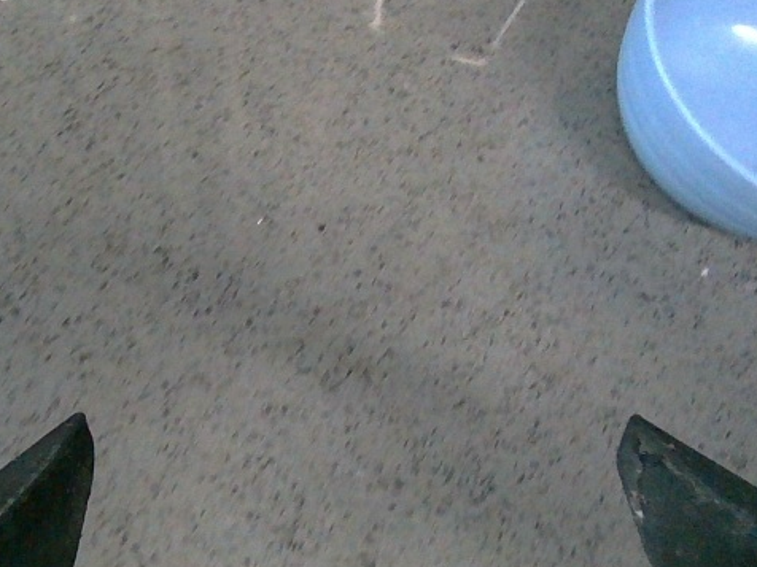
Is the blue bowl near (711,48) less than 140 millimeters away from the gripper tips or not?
no

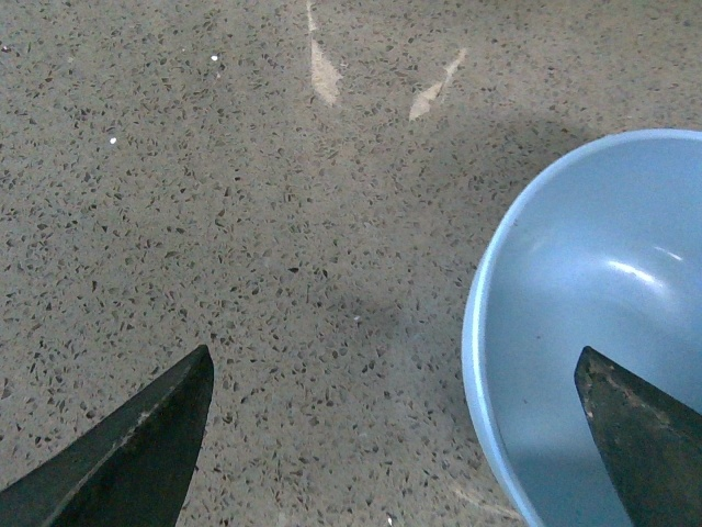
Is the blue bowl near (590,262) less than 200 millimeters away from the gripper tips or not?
yes

